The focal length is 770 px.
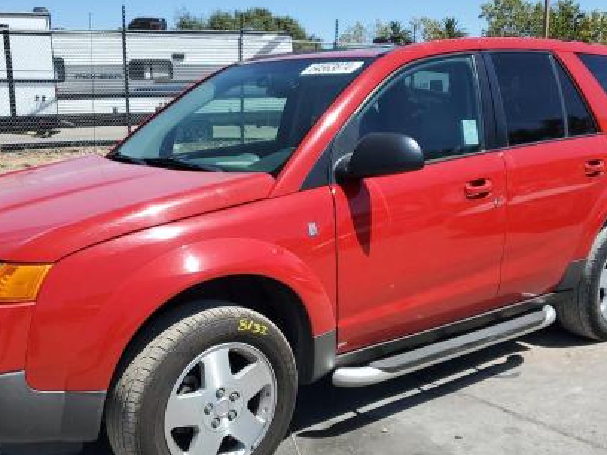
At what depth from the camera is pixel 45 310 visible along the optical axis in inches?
101

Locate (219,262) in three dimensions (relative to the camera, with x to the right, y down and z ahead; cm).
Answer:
(-31, 13, 287)

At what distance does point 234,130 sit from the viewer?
3.97 metres

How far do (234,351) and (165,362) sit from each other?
347 mm

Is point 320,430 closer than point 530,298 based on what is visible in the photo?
Yes

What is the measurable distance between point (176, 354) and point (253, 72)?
1965 mm

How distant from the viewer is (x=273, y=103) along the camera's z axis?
387cm

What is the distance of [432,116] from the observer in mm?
3766

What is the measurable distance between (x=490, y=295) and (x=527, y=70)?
1256mm

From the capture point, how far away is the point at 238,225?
2.98 m

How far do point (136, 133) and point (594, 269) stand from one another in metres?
2.74

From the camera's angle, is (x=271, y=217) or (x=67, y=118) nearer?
(x=271, y=217)

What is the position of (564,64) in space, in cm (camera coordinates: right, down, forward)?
(149, -93, 454)

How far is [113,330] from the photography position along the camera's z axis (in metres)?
2.65

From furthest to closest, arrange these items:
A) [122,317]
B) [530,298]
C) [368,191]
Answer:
[530,298], [368,191], [122,317]

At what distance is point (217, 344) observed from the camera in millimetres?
2896

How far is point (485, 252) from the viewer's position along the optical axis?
152 inches

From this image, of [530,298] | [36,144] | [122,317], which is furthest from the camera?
[36,144]

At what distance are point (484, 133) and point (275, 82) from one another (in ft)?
3.53

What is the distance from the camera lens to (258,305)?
10.8 feet

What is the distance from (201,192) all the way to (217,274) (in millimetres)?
338

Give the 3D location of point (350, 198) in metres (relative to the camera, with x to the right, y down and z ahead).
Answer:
(0.20, -0.12, 3.29)

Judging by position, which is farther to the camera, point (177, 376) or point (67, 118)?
point (67, 118)
